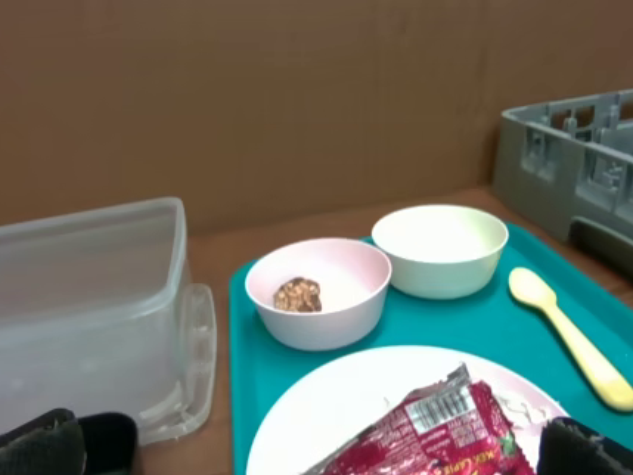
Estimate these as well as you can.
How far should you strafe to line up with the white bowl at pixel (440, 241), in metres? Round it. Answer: right 0.13
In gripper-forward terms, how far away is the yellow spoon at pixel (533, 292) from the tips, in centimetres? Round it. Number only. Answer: 27
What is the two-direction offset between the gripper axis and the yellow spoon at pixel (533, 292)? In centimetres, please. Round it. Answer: right 18; down 12
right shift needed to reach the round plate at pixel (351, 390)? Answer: yes
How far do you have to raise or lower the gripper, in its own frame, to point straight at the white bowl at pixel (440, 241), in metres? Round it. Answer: down 0.12
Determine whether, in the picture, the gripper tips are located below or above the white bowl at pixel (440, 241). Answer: below
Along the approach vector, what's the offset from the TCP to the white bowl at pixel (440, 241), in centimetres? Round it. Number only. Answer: 37
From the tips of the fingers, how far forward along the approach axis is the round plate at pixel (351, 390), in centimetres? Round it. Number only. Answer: 17
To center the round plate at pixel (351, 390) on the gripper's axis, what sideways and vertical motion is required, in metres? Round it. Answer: right 0.03; down 0.14
